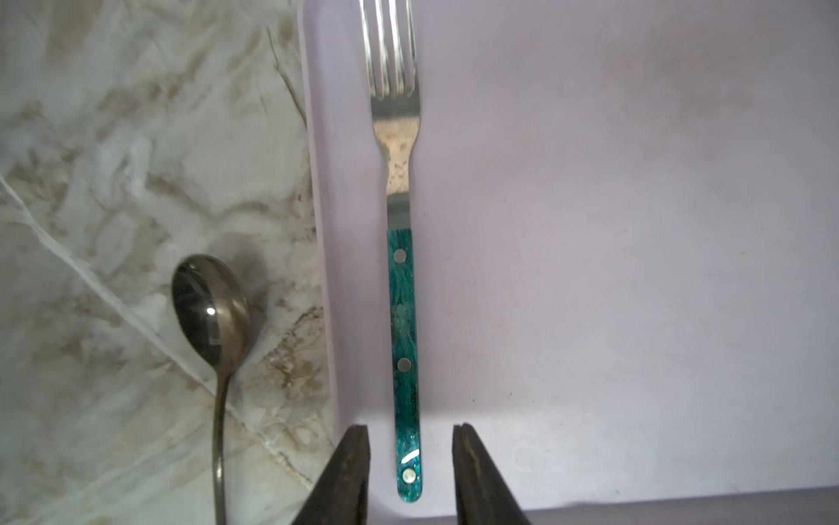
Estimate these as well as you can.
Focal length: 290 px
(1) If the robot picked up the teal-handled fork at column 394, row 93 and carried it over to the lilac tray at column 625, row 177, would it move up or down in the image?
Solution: down
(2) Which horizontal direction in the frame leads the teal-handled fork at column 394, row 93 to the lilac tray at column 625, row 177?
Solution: right
